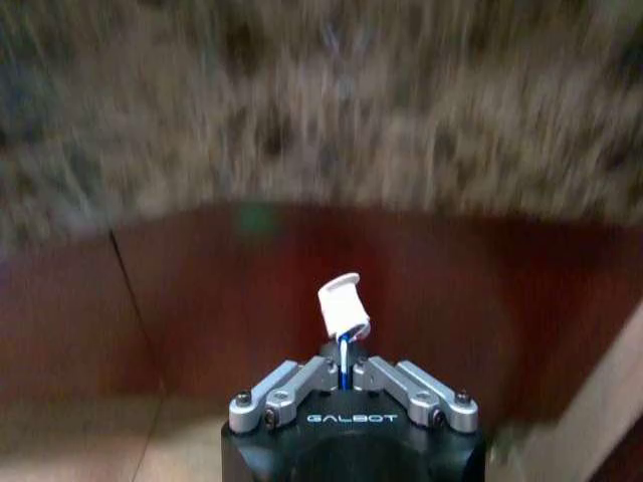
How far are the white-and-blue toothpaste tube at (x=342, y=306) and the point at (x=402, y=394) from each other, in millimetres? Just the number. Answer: 81
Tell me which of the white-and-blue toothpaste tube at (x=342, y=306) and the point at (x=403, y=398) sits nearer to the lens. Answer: point at (x=403, y=398)
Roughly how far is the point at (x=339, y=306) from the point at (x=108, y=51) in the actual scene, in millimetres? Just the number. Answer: 274
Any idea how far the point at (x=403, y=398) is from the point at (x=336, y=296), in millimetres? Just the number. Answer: 90
